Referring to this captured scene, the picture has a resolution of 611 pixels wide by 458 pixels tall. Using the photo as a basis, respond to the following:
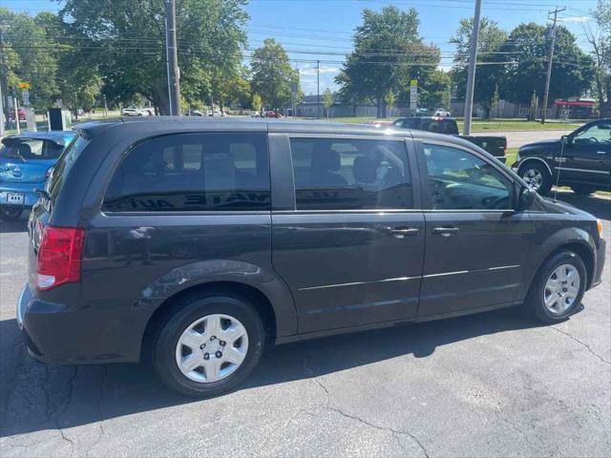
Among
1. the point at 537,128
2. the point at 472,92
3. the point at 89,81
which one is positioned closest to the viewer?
the point at 472,92

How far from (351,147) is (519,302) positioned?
223 cm

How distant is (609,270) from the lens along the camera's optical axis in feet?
20.8

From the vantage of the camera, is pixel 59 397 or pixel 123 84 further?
pixel 123 84

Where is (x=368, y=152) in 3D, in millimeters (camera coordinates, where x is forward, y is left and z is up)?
(3723, -479, 588)

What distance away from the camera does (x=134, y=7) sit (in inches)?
1215

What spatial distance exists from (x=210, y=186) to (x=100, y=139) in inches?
28.4

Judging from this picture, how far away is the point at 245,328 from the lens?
3311 millimetres

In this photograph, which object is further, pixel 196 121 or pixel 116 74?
pixel 116 74

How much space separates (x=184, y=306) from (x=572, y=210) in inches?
147

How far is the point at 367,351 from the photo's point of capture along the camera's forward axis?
403 centimetres

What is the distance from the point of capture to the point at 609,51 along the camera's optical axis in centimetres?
5400

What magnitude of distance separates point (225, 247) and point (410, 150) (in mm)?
1681

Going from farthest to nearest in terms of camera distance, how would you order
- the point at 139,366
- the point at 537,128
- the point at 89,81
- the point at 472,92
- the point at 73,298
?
1. the point at 537,128
2. the point at 89,81
3. the point at 472,92
4. the point at 139,366
5. the point at 73,298

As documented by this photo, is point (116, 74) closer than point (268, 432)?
No

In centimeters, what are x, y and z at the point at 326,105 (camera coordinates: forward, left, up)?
(7181, -317, 1826)

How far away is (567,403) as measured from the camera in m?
3.35

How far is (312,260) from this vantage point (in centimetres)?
339

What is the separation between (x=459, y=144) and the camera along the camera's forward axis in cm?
412

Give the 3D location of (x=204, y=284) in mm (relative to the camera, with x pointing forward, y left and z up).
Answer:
(3178, 658, -365)

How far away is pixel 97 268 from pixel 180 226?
0.54 metres

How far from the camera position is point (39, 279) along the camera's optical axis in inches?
114

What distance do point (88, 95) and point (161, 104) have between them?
4280cm
